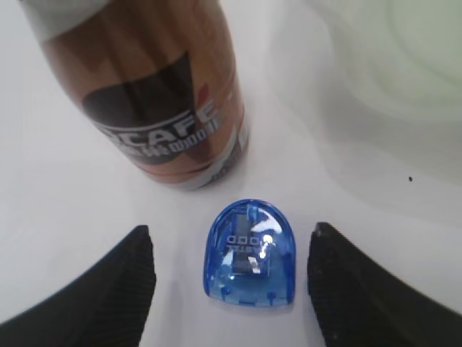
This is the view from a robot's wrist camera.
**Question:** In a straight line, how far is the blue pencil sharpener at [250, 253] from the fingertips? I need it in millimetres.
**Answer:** 24

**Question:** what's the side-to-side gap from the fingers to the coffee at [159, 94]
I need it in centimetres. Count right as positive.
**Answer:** -1.9

